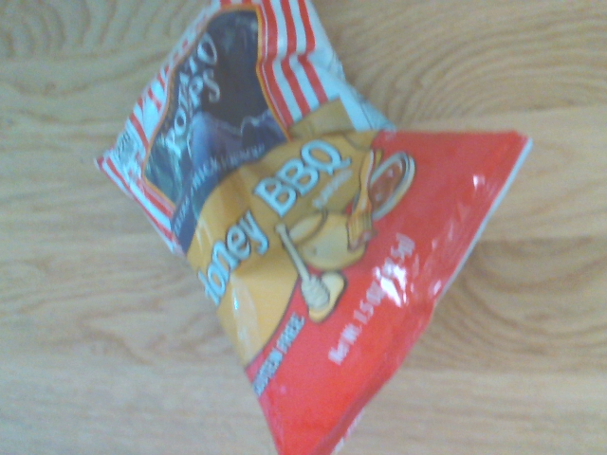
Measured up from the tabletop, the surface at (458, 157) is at 5.8 centimeters.
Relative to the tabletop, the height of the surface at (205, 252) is 6.2 centimeters.
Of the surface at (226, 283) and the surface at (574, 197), the surface at (574, 197) is lower.
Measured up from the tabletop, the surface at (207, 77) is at 6.0 centimeters.
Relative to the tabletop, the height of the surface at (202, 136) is 6.2 centimeters.
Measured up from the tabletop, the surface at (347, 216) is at 6.1 centimeters.
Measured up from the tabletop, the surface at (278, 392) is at 7.4 centimeters.
